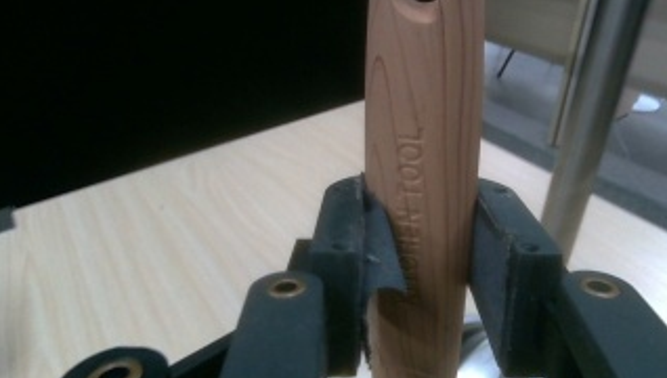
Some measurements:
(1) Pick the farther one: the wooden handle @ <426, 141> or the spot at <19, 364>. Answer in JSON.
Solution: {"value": "spot at <19, 364>"}
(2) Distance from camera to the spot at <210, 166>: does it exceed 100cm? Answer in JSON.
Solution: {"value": false}
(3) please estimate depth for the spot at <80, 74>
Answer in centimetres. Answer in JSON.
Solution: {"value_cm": 104.1}
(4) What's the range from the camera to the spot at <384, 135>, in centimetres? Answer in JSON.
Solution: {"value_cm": 9.1}
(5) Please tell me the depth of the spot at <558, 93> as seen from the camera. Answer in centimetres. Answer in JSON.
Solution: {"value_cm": 154.3}
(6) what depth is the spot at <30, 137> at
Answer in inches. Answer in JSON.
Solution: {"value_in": 40.9}
